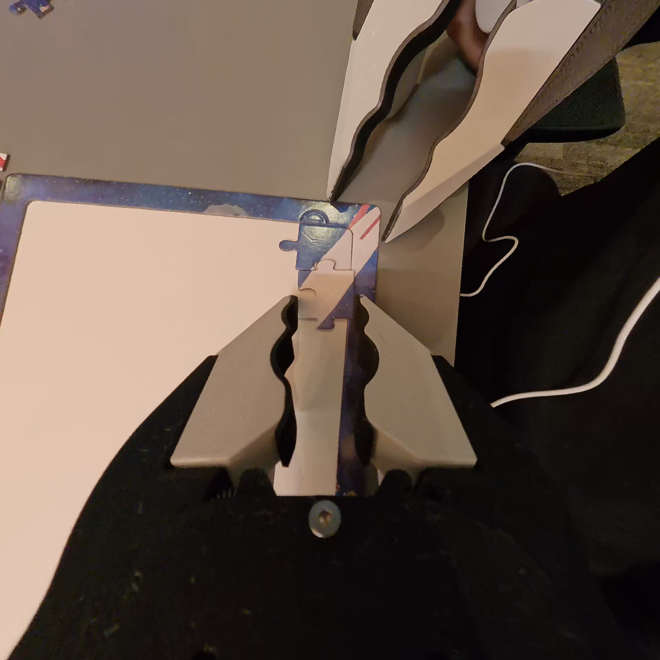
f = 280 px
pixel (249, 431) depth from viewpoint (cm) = 7
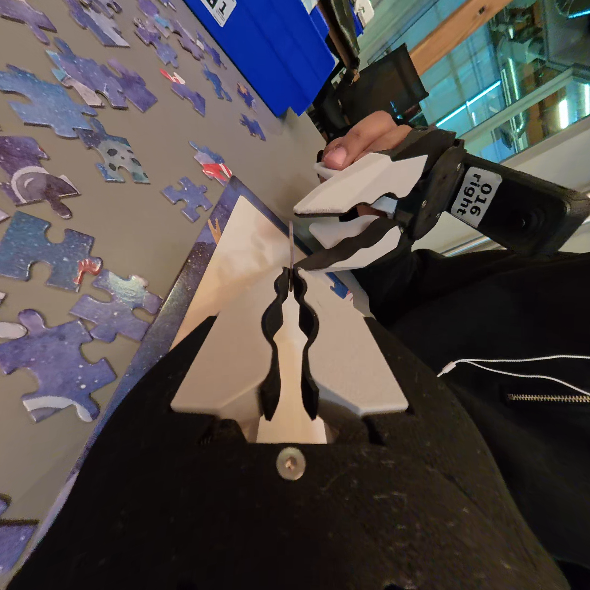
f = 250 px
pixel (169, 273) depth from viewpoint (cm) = 15
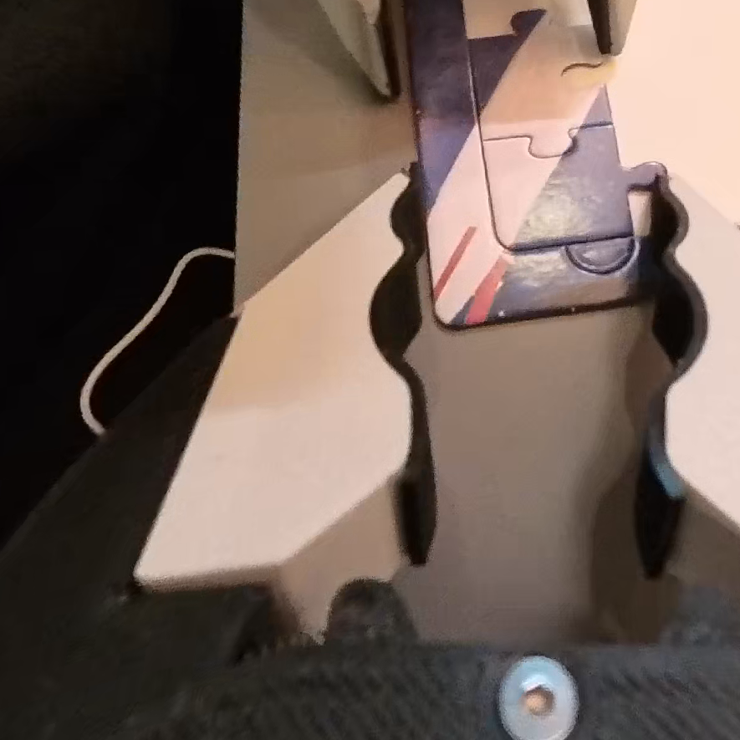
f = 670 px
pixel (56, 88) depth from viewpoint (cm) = 16
